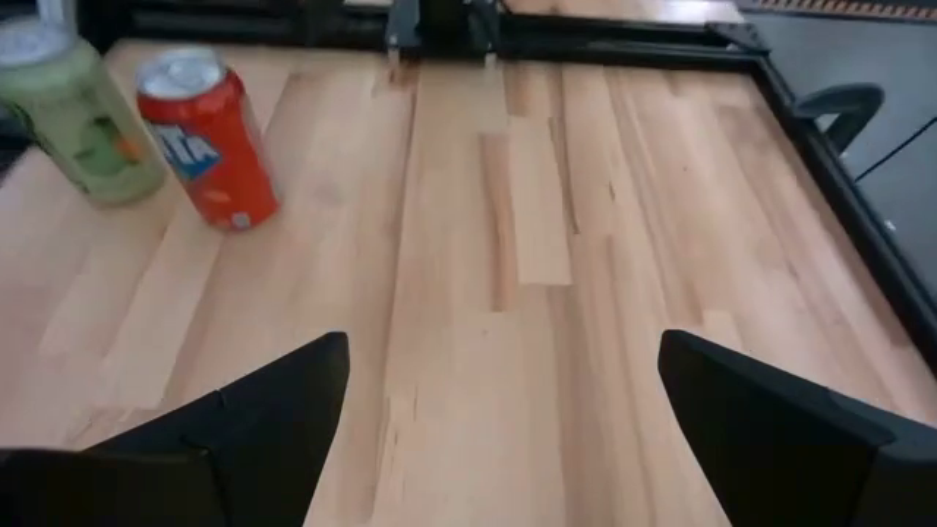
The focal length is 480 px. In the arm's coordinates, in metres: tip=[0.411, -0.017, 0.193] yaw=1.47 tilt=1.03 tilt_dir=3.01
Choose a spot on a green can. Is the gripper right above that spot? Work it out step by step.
Green can: at (60, 94)
Spot straight below the gripper: (463, 521)
Gap right in the image ≈ -0.271 m
Gap up in the image ≈ 0.224 m
Image right, in the arm's axes = (cos(yaw), sin(yaw)) = (cos(1.47), sin(1.47)) = (0.101, 0.995)
Image up, in the arm's axes = (-sin(yaw), cos(yaw)) = (-0.995, 0.101)
Move = gap right · image right + gap up · image up = -0.271 · (0.101, 0.995) + 0.224 · (-0.995, 0.101) = (-0.250, -0.247) m
Target = tip + move = (0.411, -0.017) + (-0.250, -0.247) = (0.161, -0.264) m
Length of the move = √((-0.250)² + (-0.247)²) = 0.351 m
Lined up (within 0.02 m)? 0.351 ≥ 0.02, so no
